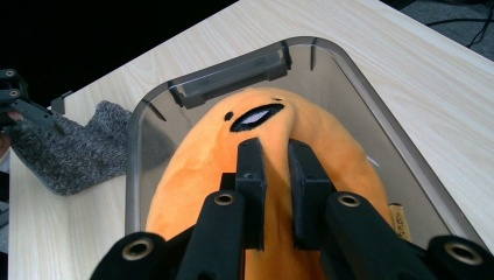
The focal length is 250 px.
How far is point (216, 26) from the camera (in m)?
0.437
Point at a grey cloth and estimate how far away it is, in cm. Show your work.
Location: (76, 160)
Edges: (67, 118), (84, 187)
Span in the image = sqrt((84 - 67)**2 + (187 - 118)**2) = 71 px
Physical span ~ 8.8 cm
Distance = focal length * physical span / span in the image = 250 * 8.8 / 71 = 31.0 cm
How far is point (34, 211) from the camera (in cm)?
32.5
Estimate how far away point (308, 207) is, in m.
0.076
